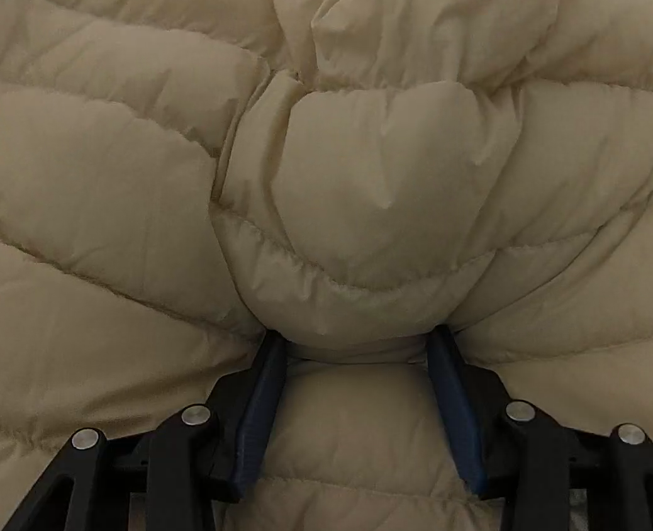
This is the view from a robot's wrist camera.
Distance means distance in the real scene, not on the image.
Now find how far pixel (454, 383) is from pixel (503, 435).
Answer: 2.1 centimeters
What's the z-distance of pixel (454, 383) from the camera?
Answer: 9.0 centimeters
Give me the depth of pixel (478, 416).
Answer: 7.6 centimeters
Estimate the distance from the camera to pixel (151, 441).
Answer: 6.9 centimeters
Let me know the depth of pixel (540, 121).
Answer: 8.8 centimeters
Tell me the distance between the camera and pixel (503, 435).
Answer: 7.1 centimeters
Compare pixel (477, 333) with pixel (462, 413): which one is closer to the camera?
Answer: pixel (462, 413)
What is the direct line distance between pixel (540, 121) and pixel (151, 441)?
Answer: 12.1 centimeters
